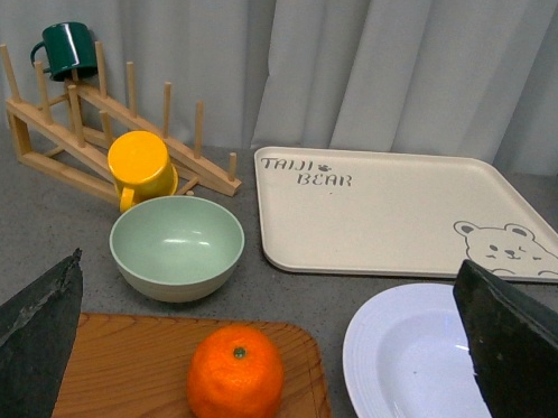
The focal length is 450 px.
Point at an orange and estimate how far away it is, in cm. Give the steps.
Location: (235, 380)
Endpoints: (187, 381), (284, 381)
Apparent size = 284 - 187 = 97 px
Physical size ≈ 7.0 cm
Distance from the camera = focal length × physical size / apparent size = 450 × 7.0 / 97 = 32.5 cm
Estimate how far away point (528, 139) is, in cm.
72.3
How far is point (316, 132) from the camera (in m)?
0.732
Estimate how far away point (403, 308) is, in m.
0.434
